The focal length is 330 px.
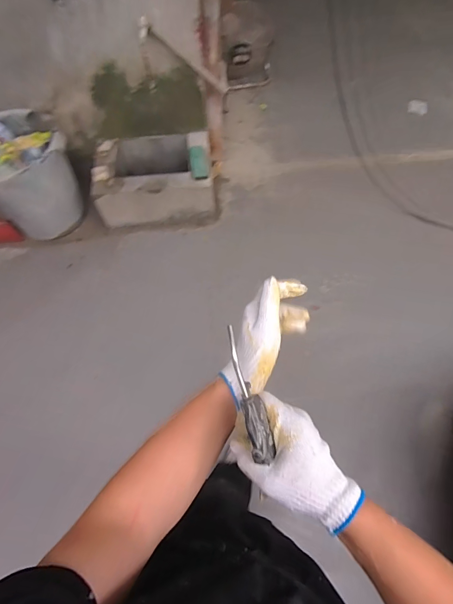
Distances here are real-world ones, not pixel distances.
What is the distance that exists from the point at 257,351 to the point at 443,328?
4.468 ft

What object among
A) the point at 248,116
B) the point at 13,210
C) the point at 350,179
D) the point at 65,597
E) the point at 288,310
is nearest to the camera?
the point at 65,597

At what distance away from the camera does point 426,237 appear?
1888mm

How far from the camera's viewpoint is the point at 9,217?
176.2 centimetres

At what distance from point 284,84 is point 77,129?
4.554ft

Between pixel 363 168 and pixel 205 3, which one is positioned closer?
pixel 205 3

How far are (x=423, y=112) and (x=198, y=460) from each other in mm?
2500

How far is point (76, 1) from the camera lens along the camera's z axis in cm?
124.3

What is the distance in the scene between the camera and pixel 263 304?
436 millimetres

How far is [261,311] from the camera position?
1.433 feet

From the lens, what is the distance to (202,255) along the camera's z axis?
1.833 meters

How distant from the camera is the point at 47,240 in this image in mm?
1882

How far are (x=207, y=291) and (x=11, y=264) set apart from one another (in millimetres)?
1031

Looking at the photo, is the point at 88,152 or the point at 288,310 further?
the point at 88,152

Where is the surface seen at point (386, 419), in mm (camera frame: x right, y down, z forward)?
(668, 493, 1397)

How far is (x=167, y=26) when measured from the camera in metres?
1.336

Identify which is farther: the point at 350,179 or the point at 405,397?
the point at 350,179

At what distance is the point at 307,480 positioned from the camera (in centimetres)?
32.6

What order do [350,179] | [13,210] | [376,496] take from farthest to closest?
1. [350,179]
2. [13,210]
3. [376,496]

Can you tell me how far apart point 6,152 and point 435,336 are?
2035 mm

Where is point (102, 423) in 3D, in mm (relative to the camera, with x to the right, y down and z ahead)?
(-632, 620, 1701)

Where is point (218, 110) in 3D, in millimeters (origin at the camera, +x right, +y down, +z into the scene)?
(-42, -995, 1729)

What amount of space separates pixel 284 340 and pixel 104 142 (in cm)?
134.0
